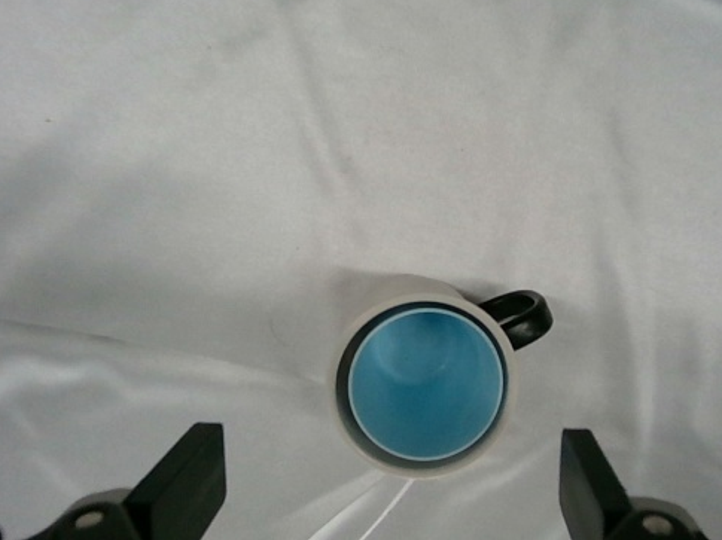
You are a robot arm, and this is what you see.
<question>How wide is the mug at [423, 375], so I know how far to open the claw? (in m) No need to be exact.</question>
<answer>0.09 m</answer>
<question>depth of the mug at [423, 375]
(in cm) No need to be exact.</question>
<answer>36 cm</answer>
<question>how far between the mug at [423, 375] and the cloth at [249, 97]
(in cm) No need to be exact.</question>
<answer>20 cm</answer>
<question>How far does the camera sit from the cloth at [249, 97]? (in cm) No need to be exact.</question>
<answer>34 cm</answer>
